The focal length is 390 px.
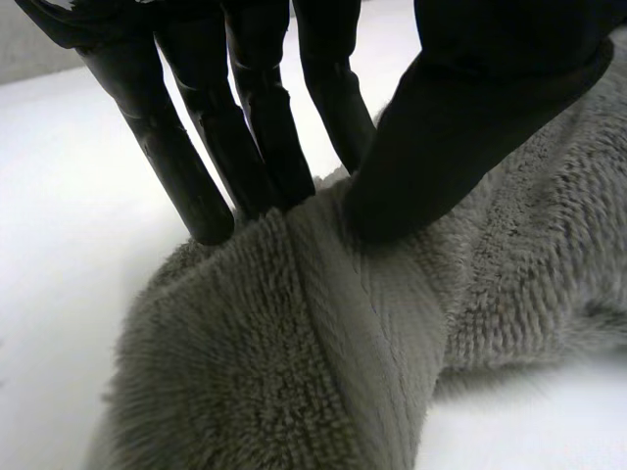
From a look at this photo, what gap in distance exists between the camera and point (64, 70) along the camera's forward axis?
1.909 feet

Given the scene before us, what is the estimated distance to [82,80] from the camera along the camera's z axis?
53.2 cm

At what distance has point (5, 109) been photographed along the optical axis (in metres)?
0.476

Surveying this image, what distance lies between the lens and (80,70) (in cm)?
55.6

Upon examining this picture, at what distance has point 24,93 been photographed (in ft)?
1.672
